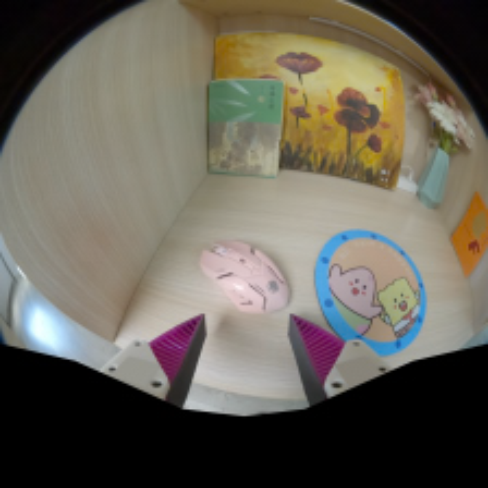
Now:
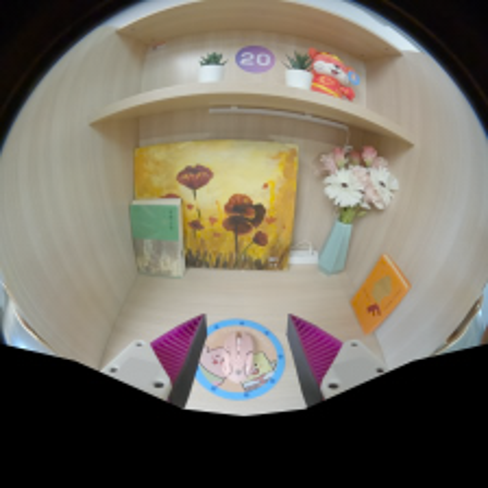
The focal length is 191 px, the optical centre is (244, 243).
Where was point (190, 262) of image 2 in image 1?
[286, 160]
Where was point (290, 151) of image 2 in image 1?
[393, 70]
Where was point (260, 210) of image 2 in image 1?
[374, 111]
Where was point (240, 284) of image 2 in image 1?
[354, 193]
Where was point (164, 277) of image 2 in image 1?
[249, 176]
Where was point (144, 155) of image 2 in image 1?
[230, 41]
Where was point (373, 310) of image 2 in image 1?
[473, 247]
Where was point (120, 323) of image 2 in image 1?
[178, 234]
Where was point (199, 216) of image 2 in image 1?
[305, 103]
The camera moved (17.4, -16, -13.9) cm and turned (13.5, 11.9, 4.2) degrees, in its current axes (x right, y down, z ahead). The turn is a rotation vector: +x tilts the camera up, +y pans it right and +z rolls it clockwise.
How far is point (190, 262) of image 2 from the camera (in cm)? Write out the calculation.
Match in image 1: (286, 160)
Lens distortion: too large to triangulate
Depth by eye ≈ 61.2 cm
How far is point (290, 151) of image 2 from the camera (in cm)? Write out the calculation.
Match in image 1: (393, 70)
Lens distortion: too large to triangulate
Depth by eye ≈ 47.2 cm
